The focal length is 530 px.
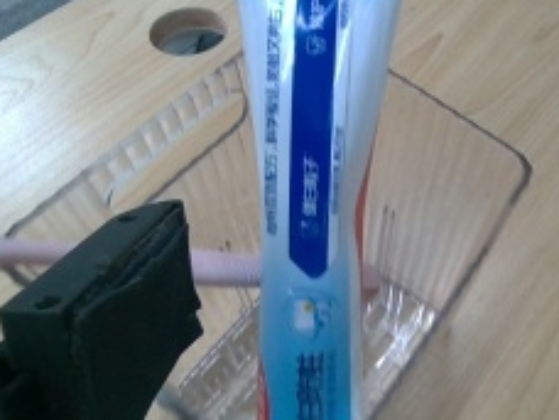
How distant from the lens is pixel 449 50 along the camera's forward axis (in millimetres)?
332

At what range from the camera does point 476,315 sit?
22.7cm

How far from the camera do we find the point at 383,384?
0.215 m

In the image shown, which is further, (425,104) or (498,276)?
(498,276)

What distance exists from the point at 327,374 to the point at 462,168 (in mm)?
77

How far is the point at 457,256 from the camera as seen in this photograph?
0.649 ft

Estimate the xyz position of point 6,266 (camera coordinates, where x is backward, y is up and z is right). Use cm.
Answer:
(-12.5, -1.2, -5.7)

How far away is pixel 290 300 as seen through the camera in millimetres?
151

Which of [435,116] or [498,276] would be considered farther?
[498,276]

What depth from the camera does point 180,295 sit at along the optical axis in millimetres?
100

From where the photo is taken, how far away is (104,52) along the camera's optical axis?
35.7 cm

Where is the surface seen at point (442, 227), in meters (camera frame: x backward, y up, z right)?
(-0.193, -0.006, 0.061)

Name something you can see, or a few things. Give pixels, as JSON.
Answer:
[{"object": "clear tray", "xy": [467, 207]}]

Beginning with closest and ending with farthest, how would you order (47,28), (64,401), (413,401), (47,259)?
(64,401) → (47,259) → (413,401) → (47,28)

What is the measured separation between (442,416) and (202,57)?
25.4 cm

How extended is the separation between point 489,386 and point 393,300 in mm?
55

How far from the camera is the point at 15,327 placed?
7.2 centimetres

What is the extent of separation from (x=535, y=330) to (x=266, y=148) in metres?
0.155
